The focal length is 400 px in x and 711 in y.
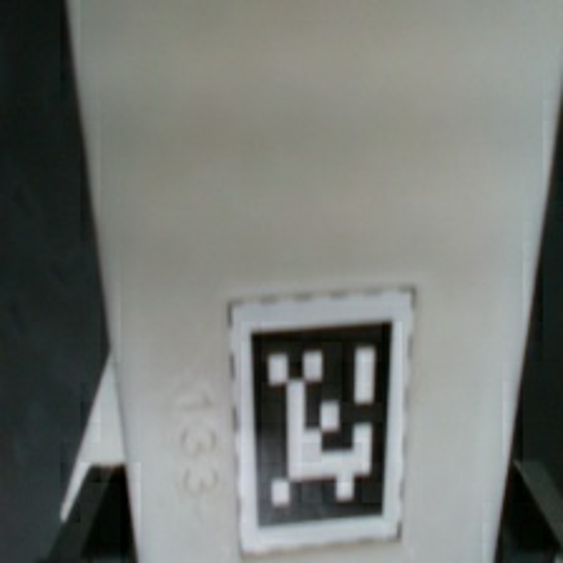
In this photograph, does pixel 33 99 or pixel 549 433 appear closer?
pixel 33 99

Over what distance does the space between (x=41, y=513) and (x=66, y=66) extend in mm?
163

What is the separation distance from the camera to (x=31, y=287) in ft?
0.73

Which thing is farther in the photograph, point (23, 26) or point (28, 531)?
point (28, 531)

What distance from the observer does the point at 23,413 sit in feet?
0.79

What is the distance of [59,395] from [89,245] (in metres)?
0.06

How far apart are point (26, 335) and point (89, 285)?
0.04 meters

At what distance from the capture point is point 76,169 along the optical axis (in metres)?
0.21

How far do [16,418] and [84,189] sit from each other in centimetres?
9.6

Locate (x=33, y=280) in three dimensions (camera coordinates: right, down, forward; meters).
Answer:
(-0.141, 0.001, 0.223)

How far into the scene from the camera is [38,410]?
24.0 cm

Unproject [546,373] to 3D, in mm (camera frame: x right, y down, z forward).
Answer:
(162, 34, 247)

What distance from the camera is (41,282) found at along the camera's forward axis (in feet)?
0.73

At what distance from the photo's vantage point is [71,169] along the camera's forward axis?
21.1 cm

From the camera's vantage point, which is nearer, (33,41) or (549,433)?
(33,41)

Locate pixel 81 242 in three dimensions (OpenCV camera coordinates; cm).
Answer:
(-11.2, -1.1, 21.9)

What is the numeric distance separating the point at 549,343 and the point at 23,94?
12.05 inches

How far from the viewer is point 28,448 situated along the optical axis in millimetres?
245

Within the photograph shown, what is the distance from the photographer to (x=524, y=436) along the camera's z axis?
0.26m

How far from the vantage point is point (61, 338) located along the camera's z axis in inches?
9.09

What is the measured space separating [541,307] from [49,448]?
0.30 metres
